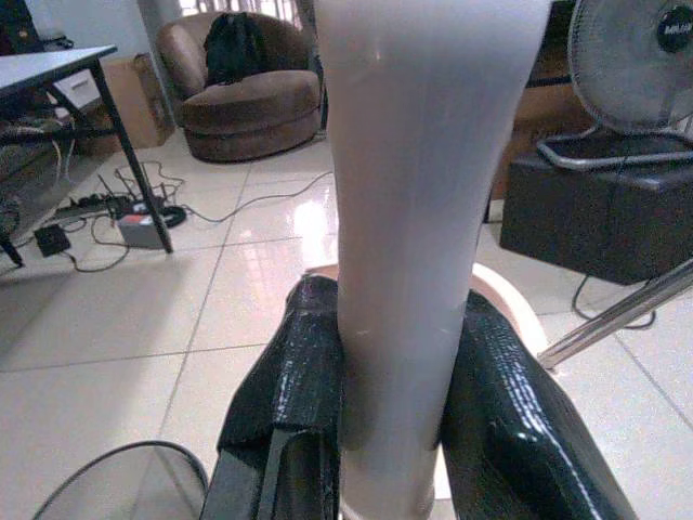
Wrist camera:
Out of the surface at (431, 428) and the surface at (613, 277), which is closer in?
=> surface at (431, 428)
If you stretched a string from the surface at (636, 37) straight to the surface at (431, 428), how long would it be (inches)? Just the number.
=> 46
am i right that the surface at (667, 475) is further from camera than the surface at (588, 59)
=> no
